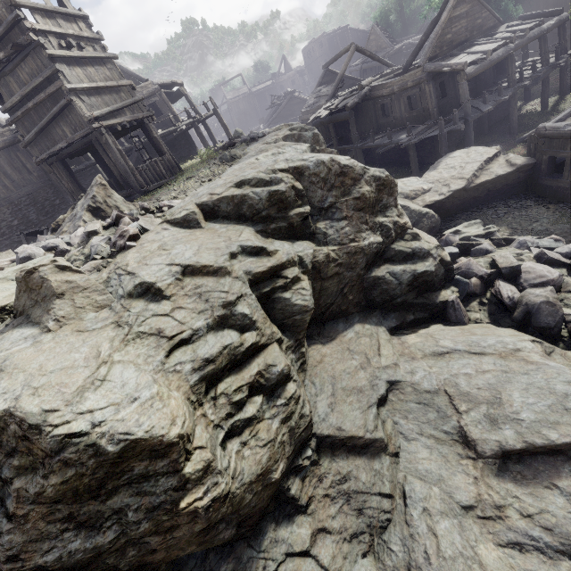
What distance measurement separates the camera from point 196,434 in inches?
143

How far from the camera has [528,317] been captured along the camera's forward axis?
7562mm

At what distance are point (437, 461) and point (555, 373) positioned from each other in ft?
9.63

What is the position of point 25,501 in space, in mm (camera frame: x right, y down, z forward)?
(-2669, 2220, 2930)

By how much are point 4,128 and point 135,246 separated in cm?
1874

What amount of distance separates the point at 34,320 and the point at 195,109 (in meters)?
24.2

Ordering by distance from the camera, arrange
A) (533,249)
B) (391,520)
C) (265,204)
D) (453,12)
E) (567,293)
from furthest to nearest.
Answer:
(453,12), (533,249), (567,293), (265,204), (391,520)

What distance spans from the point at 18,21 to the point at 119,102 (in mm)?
3393

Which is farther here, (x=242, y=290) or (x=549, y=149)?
(x=549, y=149)

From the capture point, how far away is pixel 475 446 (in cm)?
526

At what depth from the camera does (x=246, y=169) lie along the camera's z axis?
311 inches

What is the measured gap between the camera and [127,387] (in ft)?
10.9

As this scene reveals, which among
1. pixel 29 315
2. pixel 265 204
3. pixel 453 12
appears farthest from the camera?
pixel 453 12

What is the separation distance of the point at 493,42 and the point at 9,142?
2885 cm

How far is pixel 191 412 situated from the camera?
3611 millimetres

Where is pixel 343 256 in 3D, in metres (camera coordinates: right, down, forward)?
(1.52, -0.76, 7.45)

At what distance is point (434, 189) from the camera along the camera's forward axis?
13.5 m

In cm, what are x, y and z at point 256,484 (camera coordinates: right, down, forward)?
(-41, 281, 403)

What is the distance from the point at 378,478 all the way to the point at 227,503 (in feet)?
10.1

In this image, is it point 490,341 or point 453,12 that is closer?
point 490,341

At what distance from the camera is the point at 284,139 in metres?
14.1

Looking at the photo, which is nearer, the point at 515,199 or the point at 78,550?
the point at 78,550

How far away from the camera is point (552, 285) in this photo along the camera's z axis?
7801 millimetres
